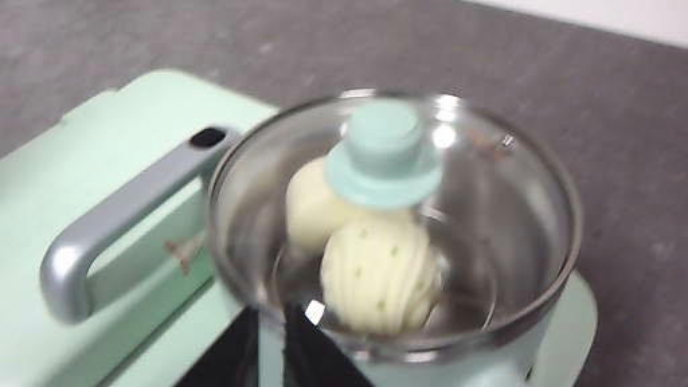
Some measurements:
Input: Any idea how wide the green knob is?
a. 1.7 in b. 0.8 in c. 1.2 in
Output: a. 1.7 in
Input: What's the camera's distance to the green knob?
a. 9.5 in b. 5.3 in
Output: a. 9.5 in
